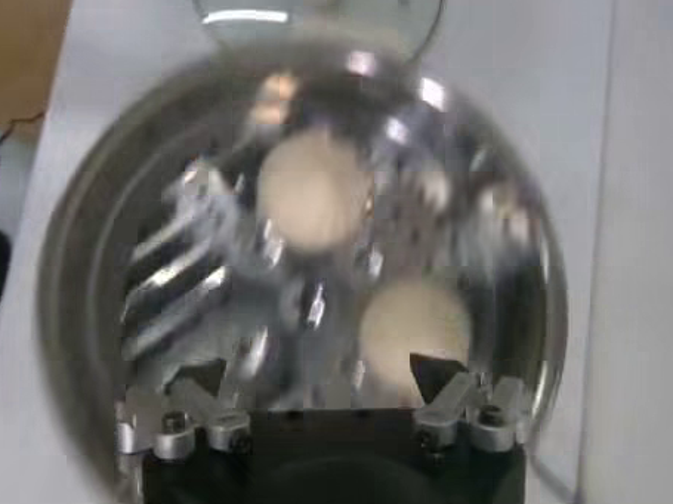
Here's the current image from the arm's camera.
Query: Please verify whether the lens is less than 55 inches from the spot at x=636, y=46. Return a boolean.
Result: True
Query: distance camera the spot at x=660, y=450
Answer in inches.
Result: Roughly 20.8 inches
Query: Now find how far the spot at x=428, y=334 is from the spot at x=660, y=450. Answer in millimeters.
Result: Roughly 393 millimeters
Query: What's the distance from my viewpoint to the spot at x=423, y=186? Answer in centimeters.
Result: Roughly 36.5 centimeters
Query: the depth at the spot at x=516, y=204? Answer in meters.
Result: Roughly 0.306 meters
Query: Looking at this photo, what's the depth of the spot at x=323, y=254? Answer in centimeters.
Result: Roughly 34.6 centimeters
